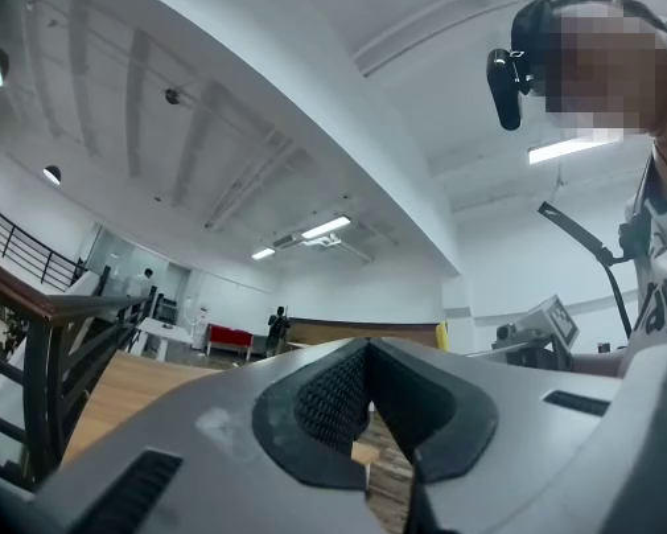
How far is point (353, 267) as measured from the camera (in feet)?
15.955

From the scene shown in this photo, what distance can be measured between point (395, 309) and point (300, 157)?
324.2 cm

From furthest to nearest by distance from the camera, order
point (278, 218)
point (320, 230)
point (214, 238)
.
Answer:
point (214, 238) > point (278, 218) > point (320, 230)

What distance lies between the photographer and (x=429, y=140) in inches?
81.97

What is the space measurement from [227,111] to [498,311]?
4959 mm

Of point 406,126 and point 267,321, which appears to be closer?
point 406,126

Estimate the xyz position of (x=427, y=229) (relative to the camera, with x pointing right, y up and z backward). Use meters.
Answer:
(0.973, 0.382, -1.902)

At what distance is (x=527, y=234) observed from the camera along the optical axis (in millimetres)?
2217

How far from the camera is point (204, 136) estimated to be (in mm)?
2740

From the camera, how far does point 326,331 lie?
191.58 inches

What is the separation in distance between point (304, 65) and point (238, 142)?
2.408 meters

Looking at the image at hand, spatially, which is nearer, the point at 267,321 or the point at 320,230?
the point at 320,230

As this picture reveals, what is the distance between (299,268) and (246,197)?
297.5cm

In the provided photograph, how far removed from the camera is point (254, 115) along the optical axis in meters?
2.288

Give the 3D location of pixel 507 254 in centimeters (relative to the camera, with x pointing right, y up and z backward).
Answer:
(268.6, 12.5, -241.0)

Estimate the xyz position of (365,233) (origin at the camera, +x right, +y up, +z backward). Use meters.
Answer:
(0.698, 0.746, -4.339)

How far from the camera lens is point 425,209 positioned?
78.66 inches

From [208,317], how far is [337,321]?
362.9 cm

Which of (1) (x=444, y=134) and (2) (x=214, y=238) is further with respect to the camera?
(2) (x=214, y=238)

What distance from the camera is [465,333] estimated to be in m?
2.604

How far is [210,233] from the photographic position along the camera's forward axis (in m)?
5.742

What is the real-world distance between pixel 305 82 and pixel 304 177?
7.886 ft

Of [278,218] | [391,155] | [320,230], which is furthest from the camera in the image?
[278,218]
